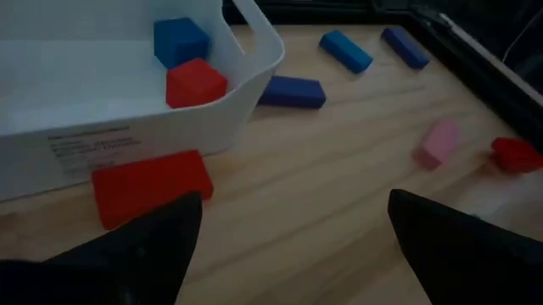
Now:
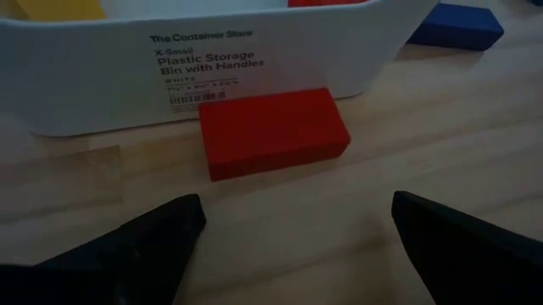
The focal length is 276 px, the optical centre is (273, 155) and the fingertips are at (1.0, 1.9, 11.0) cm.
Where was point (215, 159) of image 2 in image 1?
[106, 214]
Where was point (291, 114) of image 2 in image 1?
[168, 172]
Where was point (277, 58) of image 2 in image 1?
[151, 138]
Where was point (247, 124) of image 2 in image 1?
[132, 183]
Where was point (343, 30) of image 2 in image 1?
[195, 119]
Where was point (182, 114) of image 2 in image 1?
[77, 179]
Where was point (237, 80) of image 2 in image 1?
[122, 153]
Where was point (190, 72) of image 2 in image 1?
[81, 153]
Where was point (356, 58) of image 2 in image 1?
[212, 131]
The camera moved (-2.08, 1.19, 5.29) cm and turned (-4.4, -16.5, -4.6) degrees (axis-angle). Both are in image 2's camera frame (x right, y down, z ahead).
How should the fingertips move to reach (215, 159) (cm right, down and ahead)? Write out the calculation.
In image 1: (106, 214)
Lens distortion: small
Corrected for the turn = (106, 214) rotated by (4.4, 16.5, 4.6) degrees = (199, 178)
Disparity in y = 178 - 159 = 19 px
Pixels from centre = 178 - 155 = 23 px
Depth = (focal length * move down - pixels from centre * move ahead) / disparity = (276 * 1.19 - 23 * 5.29) / 19 = (328.44 - 121.67) / 19 = 206.77 / 19 = 10.9 cm
Right of the camera = (x - centre x) * depth / focal length = (215 - 273) * 10.9 / 276 = -2.3 cm
Down from the camera = (y - centre y) * depth / focal length = (159 - 155) * 10.9 / 276 = 0.2 cm
Offset = (right, down, depth) - fingertips = (-2.3, 0.2, 10.9) - (1.0, 1.9, 11.0) = (-3.3, -1.7, -0.1) cm
Would the fingertips close on that exact spot? maybe
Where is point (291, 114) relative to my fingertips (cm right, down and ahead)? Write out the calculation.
In image 1: (168, 172)
Lens distortion: small
Corrected for the turn = (168, 172) rotated by (4.4, 16.5, 4.6) degrees = (252, 145)
Disparity in x = 252 - 291 = -39 px
Pixels from centre = 252 - 273 = -21 px
Depth = (focal length * move right - pixels from centre * move ahead) / disparity = (276 * (-2.08) - (-21) * 5.29) / (-39) = (-574.08 - (-111.09)) / (-39) = -462.99 / (-39) = 11.9 cm
Right of the camera = (x - centre x) * depth / focal length = (291 - 273) * 11.9 / 276 = 0.8 cm
Down from the camera = (y - centre y) * depth / focal length = (114 - 155) * 11.9 / 276 = -1.8 cm
Offset = (right, down, depth) - fingertips = (0.8, -1.8, 11.9) - (1.0, 1.9, 11.0) = (-0.2, -3.7, 0.9) cm
Would the fingertips close on that exact spot? no
